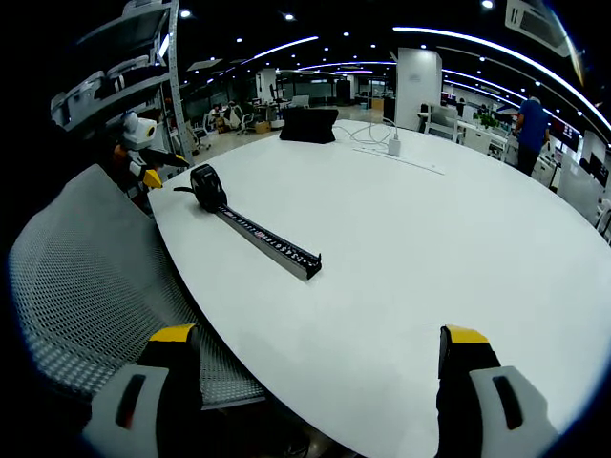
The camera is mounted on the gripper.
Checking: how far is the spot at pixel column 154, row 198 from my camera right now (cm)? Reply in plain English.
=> The range from the camera to the spot at pixel column 154, row 198 is 46.2 centimeters.
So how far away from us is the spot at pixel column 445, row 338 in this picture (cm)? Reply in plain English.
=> From where the picture was taken, the spot at pixel column 445, row 338 is about 8.1 centimeters away.
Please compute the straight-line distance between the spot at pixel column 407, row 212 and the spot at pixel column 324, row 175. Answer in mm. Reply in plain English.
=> The actual distance between the spot at pixel column 407, row 212 and the spot at pixel column 324, row 175 is close to 213 millimeters.
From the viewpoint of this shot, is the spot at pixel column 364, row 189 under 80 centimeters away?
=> yes
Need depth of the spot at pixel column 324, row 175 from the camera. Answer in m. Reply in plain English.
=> Looking through the camera, the spot at pixel column 324, row 175 is about 0.453 meters away.
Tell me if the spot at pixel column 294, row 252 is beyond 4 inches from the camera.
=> yes
